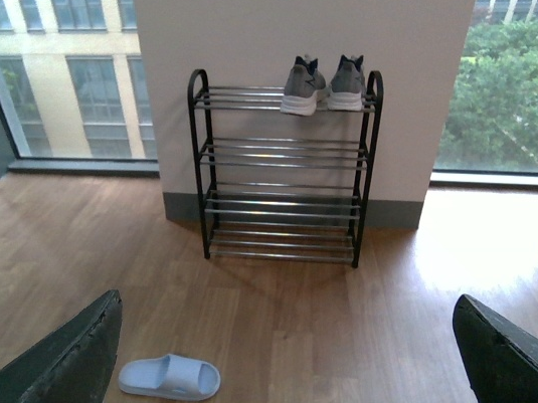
the slide z distance from camera (inches): 32.9
the slide estimated length (inches): 8.7
